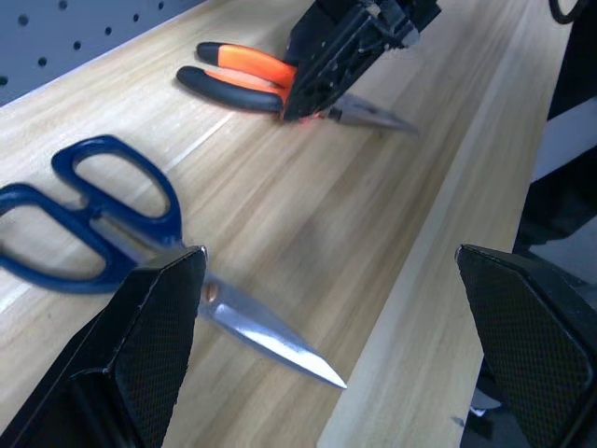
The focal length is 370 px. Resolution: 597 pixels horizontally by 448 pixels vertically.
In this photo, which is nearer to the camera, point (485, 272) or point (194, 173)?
point (485, 272)

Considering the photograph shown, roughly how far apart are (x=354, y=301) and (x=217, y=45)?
0.191 metres

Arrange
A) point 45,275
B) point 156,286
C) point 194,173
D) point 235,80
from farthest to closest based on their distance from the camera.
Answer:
point 235,80 > point 194,173 > point 45,275 > point 156,286

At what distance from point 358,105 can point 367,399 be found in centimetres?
18.8

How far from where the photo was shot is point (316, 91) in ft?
0.721

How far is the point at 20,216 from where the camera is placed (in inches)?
6.70

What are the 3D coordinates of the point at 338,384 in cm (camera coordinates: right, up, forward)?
(1.7, -6.8, 15.7)

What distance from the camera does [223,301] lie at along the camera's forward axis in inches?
6.40

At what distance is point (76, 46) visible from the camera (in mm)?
227

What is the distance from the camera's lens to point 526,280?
0.074 metres

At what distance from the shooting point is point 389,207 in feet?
0.704

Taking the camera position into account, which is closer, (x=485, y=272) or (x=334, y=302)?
(x=485, y=272)

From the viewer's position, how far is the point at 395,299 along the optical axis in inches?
7.26

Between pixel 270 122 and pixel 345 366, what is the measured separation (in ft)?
0.500

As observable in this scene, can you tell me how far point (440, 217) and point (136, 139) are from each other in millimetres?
184

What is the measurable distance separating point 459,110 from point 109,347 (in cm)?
29.1

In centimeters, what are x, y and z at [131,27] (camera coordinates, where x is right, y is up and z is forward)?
(-11.5, 13.7, 25.0)

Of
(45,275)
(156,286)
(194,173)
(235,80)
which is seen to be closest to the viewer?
(156,286)

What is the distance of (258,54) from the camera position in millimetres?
246

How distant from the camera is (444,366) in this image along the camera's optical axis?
0.559 ft

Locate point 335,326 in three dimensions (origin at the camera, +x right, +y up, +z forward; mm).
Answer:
(17, -47, 170)

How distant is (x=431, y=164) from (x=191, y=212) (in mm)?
156

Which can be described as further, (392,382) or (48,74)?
(48,74)
